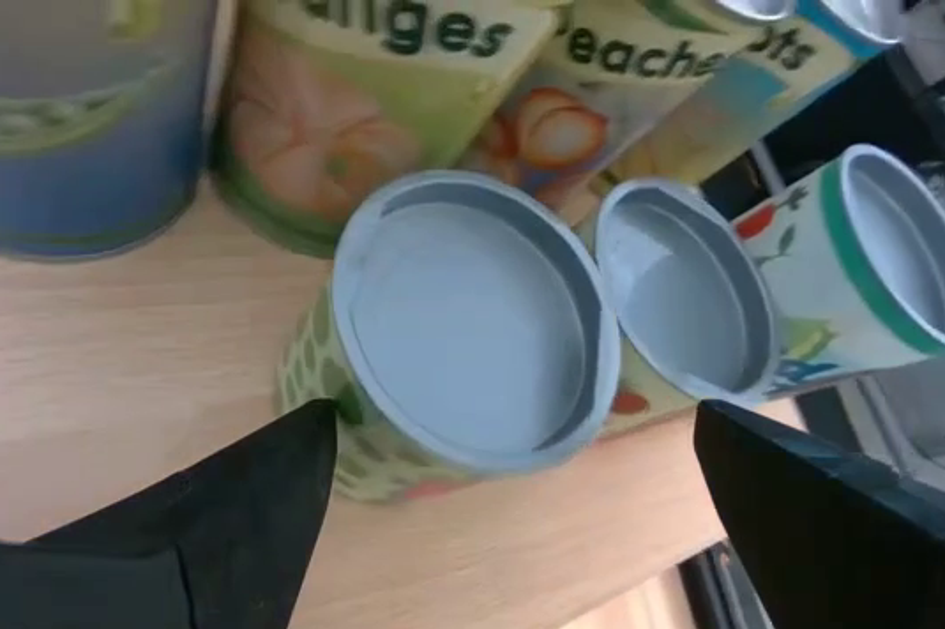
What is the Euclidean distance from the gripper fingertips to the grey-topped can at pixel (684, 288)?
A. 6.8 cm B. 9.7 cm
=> A
